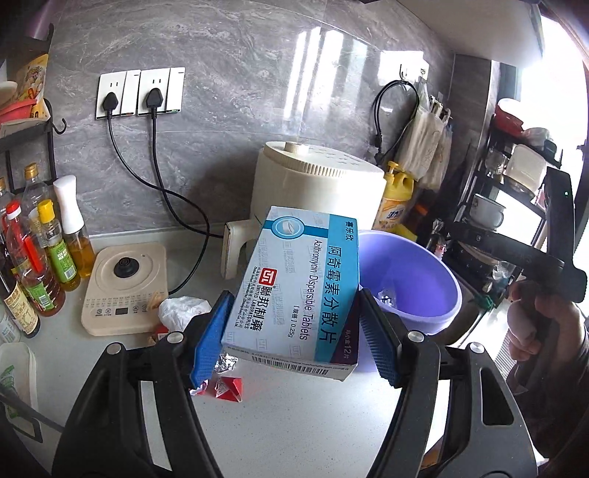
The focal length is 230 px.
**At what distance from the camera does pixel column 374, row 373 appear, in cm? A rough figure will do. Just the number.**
30

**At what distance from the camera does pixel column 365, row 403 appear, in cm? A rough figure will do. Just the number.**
25

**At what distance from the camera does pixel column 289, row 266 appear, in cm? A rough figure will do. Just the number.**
12

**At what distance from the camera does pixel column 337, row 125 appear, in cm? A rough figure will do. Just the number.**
50

